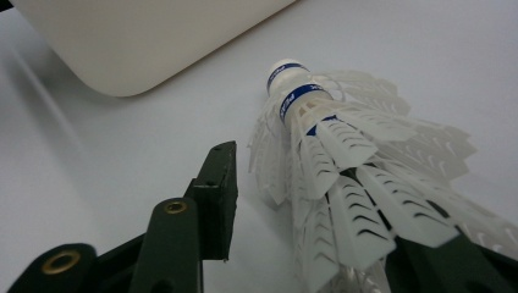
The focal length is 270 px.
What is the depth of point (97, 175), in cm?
14.4
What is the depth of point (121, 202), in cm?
13.2
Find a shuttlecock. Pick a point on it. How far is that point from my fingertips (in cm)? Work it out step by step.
Where the fingertips would meet: pixel (279, 161), depth ≈ 11.2 cm
Shuttlecock: pixel (361, 162), depth ≈ 7.6 cm
Ahead = object depth − fingertip depth = 7.6 − 11.2 = -3.6 cm
Right of the fingertips ≈ 2.1 cm
Down from the fingertips ≈ -0.2 cm
Straight-line distance = √(ahead² + right² + down²) = √((-3.6)² + 2.1² + (-0.2)²) = 4.2 cm
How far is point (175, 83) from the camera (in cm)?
18.6
